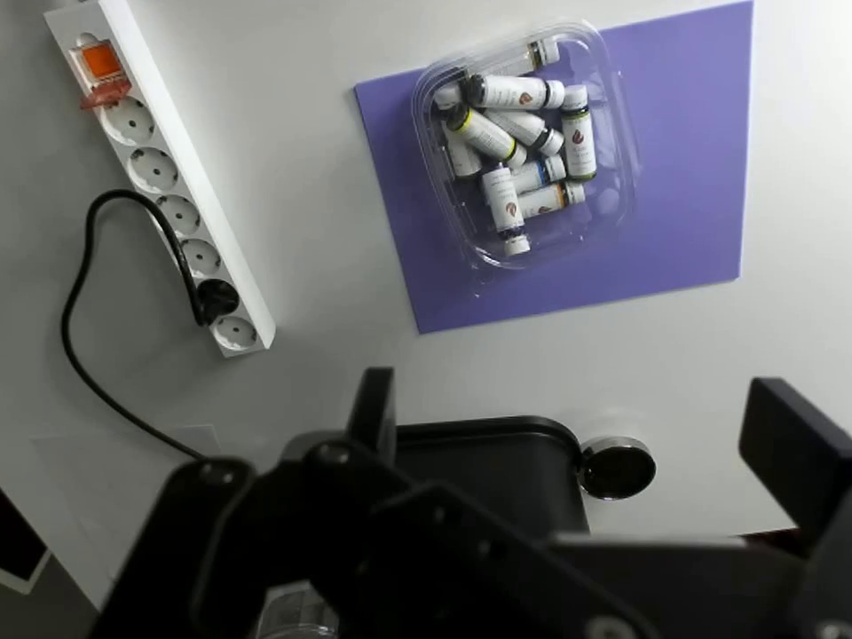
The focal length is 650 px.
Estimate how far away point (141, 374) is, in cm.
69.9
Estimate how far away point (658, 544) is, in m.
0.098
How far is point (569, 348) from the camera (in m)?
0.699
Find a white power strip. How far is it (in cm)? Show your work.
Location: (141, 122)
Edges: (137, 190), (198, 159)
Apparent size = √((198 − 137)² + (190 − 159)²) = 68 px
Actual size ≈ 5.6 cm
Depth = focal length × actual size ÷ apparent size = 650 × 5.6 ÷ 68 = 53.5 cm
